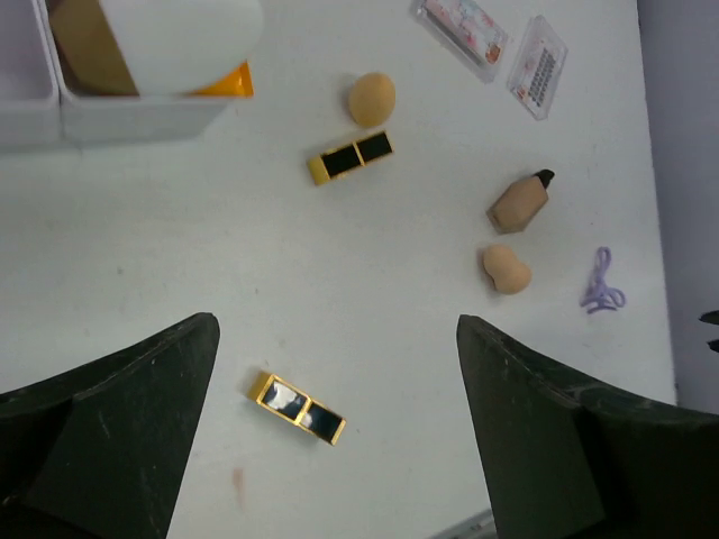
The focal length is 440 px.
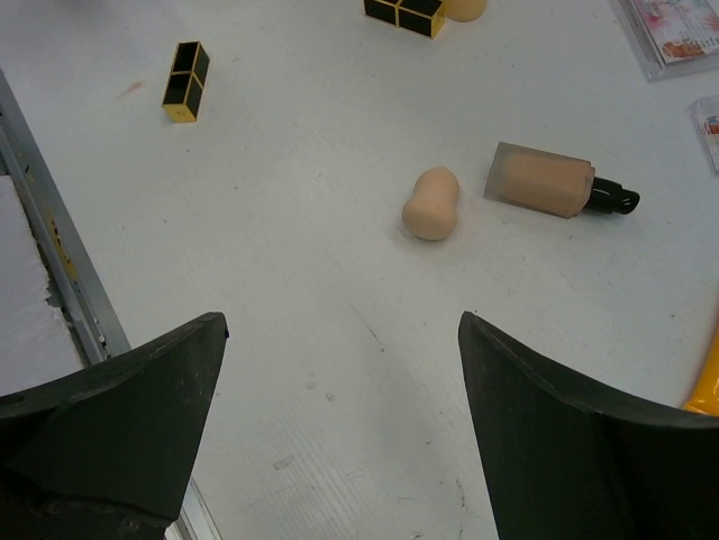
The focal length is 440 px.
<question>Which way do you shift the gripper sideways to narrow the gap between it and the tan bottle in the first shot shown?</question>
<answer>right</answer>
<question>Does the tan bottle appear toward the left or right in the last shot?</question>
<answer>right</answer>
